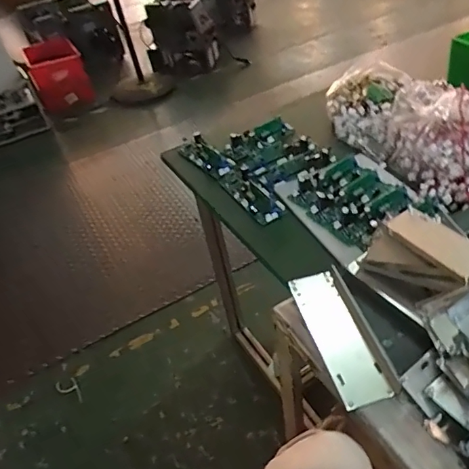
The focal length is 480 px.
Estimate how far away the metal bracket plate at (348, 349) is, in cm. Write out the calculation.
Endpoints: (308, 276), (372, 403)
Real span ≈ 17.4 cm
Apparent span = √((372 − 308)² + (403 − 276)²) = 142 px
Distance = focal length × real span ÷ apparent span = 480 × 17.4 ÷ 142 = 58.8 cm
